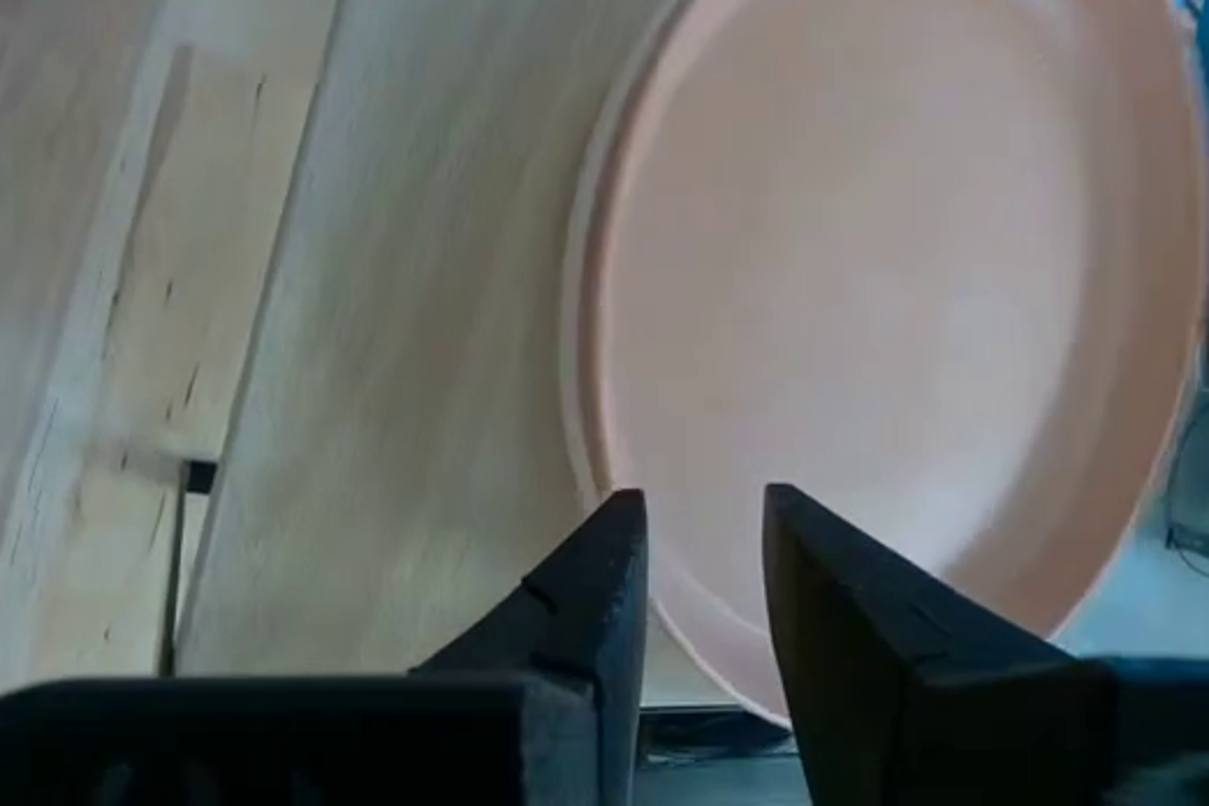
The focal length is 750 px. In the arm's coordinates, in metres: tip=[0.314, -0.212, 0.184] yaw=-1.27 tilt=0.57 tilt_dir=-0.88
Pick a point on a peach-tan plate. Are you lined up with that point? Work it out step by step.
Peach-tan plate: pixel (897, 297)
Where the gripper would land: (391, 373)
Error right in the image ≈ 0.088 m
Error up in the image ≈ 0.029 m
Image right, in the arm's axes = (cos(yaw), sin(yaw)) = (cos(-1.27), sin(-1.27)) = (0.296, -0.955)
Image up, in the arm's axes = (-sin(yaw), cos(yaw)) = (0.955, 0.296)
Move = error right * image right + error up * image up = 0.088 * (0.296, -0.955) + 0.029 * (0.955, 0.296) = (0.054, -0.075) m
New position = tip + move = (0.314, -0.212) + (0.054, -0.075) = (0.368, -0.287) m
Distance to move = sqrt(0.054^2 + (-0.075)^2) = 0.092 m
Lined up (within 0.02 m)? 0.092 >= 0.02, so no
